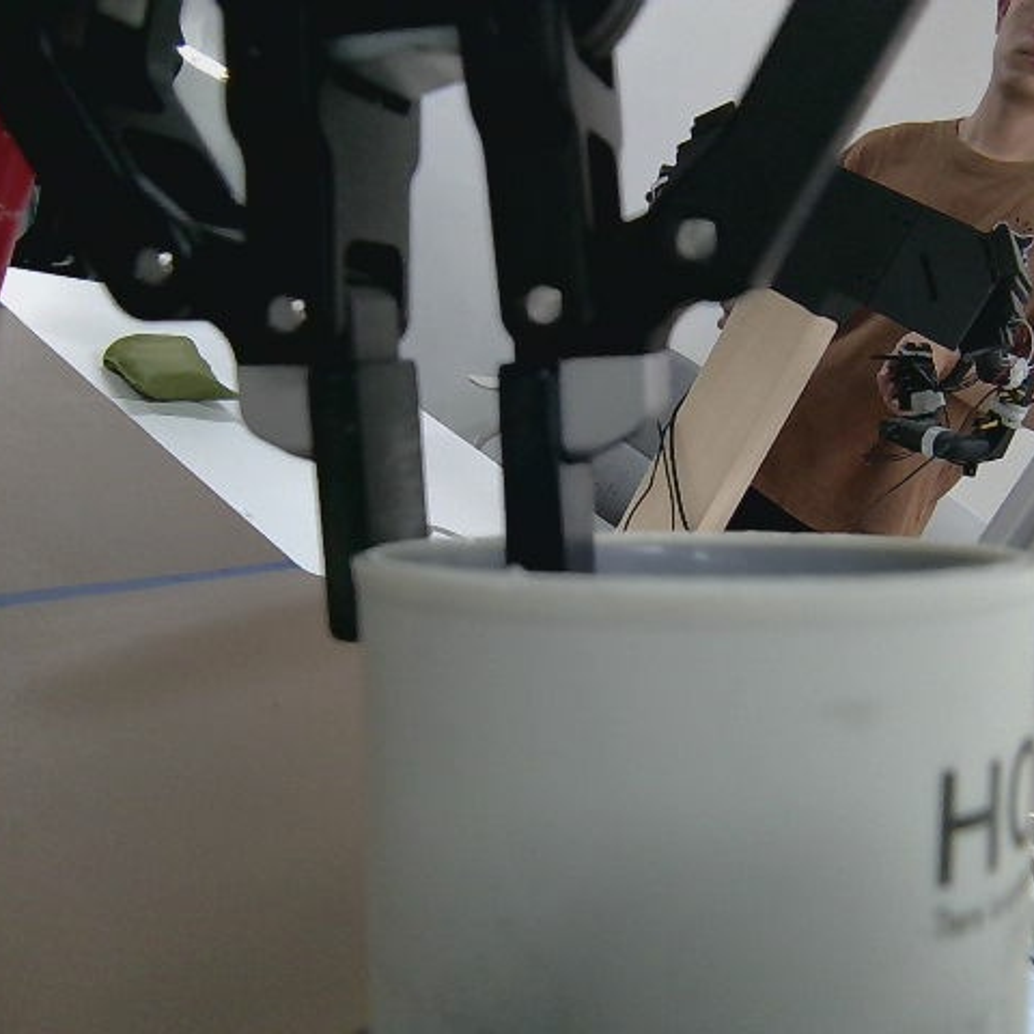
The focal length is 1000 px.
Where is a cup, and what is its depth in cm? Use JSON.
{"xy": [705, 785], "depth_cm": 11.2}
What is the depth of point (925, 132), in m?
1.595
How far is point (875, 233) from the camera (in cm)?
107.1
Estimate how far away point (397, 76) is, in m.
0.157
